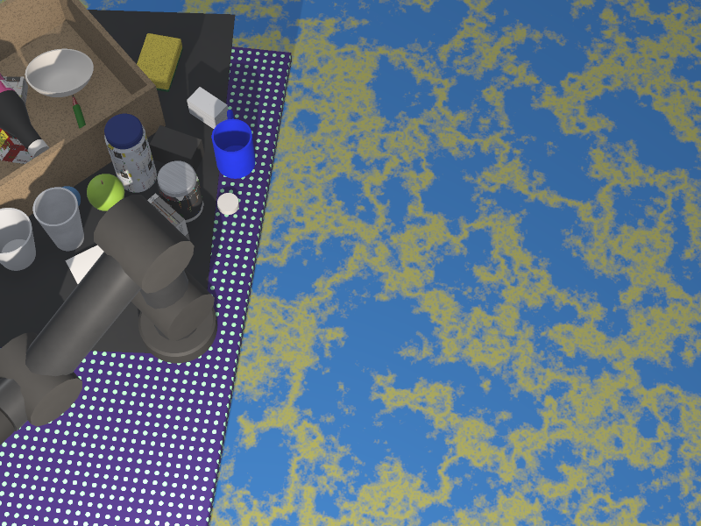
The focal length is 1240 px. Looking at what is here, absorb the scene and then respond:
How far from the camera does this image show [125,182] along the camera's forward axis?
2.026 meters

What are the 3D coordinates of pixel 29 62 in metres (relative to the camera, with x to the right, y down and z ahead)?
(-0.562, -0.350, 2.168)

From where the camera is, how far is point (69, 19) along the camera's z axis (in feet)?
7.151

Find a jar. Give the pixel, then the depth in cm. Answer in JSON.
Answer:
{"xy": [180, 189], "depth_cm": 194.5}

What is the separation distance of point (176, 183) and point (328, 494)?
33.64 inches

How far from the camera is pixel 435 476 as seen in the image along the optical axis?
8.315 ft

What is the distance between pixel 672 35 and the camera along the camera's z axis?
301.8 cm

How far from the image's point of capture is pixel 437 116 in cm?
291.7

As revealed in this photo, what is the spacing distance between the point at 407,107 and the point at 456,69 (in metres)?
0.163

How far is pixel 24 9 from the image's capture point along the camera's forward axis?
6.936 ft

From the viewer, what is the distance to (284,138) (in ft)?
9.480

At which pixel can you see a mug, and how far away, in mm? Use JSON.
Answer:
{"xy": [233, 147], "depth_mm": 2090}

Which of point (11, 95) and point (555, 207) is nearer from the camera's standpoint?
point (11, 95)

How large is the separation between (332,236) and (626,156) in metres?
0.709

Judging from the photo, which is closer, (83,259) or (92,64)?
(83,259)

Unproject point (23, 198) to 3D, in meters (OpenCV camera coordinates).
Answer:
(-0.526, -0.103, 1.990)

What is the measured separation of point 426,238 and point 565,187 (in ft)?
1.140

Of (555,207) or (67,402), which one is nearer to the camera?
(67,402)

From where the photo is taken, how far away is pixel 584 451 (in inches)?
100.66
